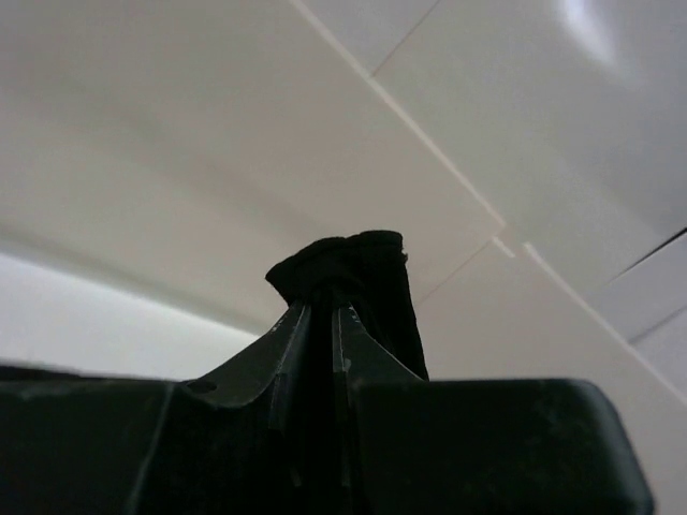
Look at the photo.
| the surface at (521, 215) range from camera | 97 centimetres. |
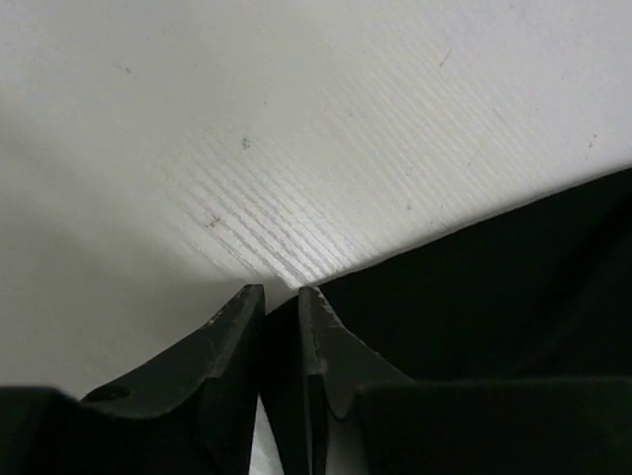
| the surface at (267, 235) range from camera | 15 centimetres. |
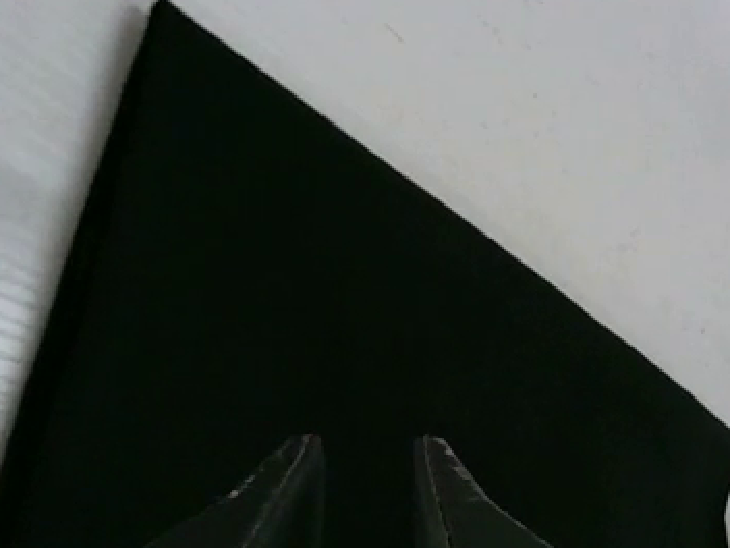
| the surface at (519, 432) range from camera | 32 centimetres. |
